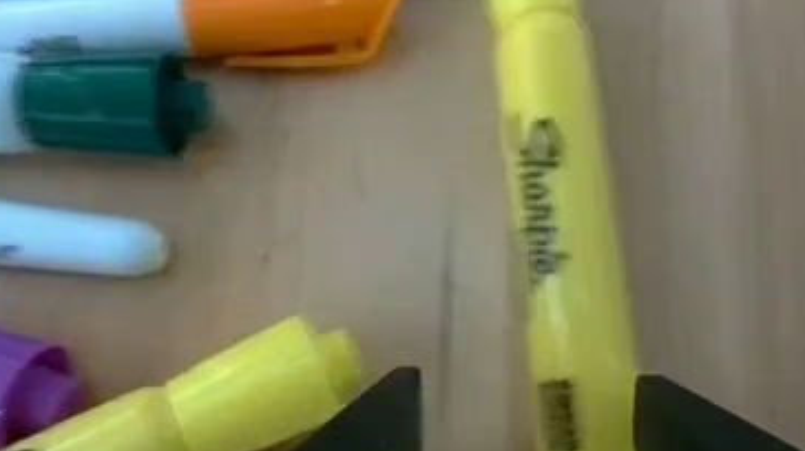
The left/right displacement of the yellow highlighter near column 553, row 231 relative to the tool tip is 3 mm right.
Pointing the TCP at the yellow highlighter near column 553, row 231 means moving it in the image up.
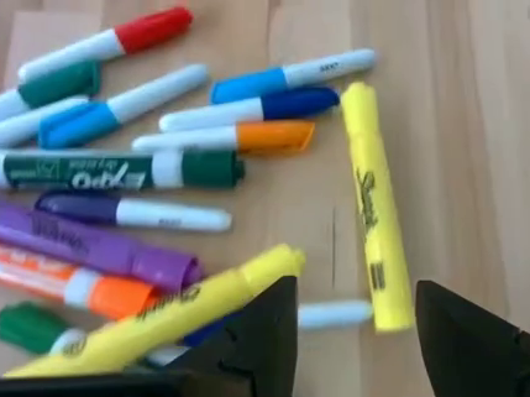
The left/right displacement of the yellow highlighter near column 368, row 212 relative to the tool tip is 9 mm right.
